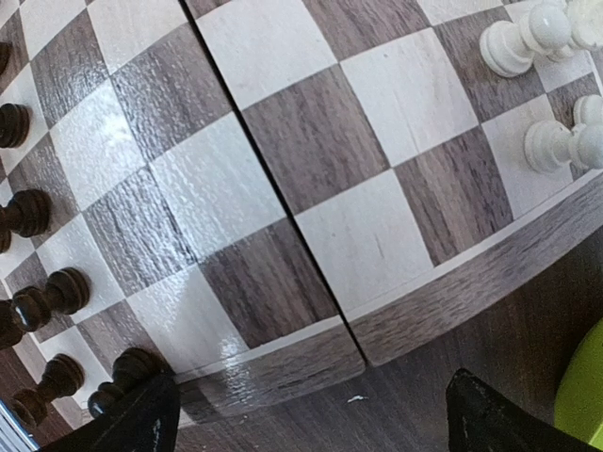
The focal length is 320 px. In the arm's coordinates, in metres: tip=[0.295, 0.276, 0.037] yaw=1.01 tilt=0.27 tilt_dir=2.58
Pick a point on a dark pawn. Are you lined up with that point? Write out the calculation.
Dark pawn: pixel (63, 374)
Where the gripper would land: (311, 394)
Error right in the picture ≈ -0.093 m
Error up in the picture ≈ 0.000 m
Picture right, in the arm's axes = (cos(yaw), sin(yaw)) = (cos(1.01), sin(1.01)) = (0.532, 0.847)
Picture up, in the arm's axes = (-sin(yaw), cos(yaw)) = (-0.847, 0.532)
Move = error right × picture right + error up × picture up = -0.093 × (0.532, 0.847) + 0.000 × (-0.847, 0.532) = (-0.049, -0.079) m
Goal = tip + move = (0.295, 0.276) + (-0.049, -0.079) = (0.246, 0.197) m
Length of the move = √((-0.049)² + (-0.079)²) = 0.093 m
Lined up (within 0.02 m)? 0.093 ≥ 0.02, so no
